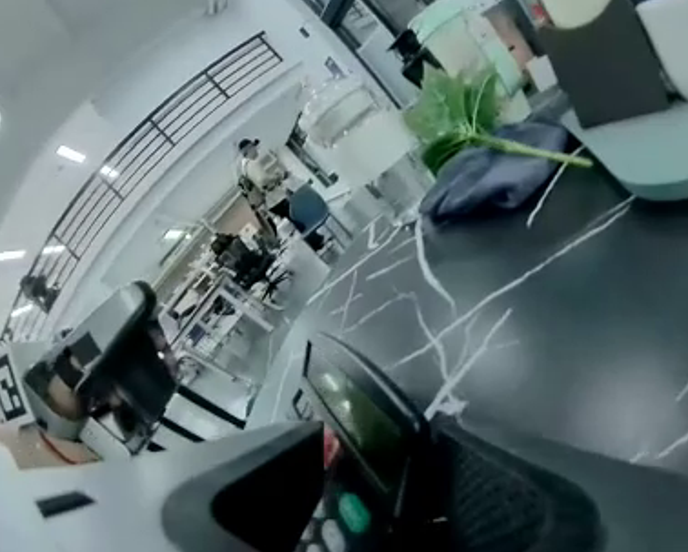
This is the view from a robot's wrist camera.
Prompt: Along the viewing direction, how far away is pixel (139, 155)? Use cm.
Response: around 361.5 centimeters

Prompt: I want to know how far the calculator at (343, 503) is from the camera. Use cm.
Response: around 8.5 centimeters

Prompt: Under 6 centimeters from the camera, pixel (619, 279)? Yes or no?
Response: no

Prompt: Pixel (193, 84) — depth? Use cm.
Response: around 375.7 centimeters

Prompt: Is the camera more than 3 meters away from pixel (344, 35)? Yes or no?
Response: yes

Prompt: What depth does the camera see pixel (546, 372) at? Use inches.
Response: around 3.6 inches

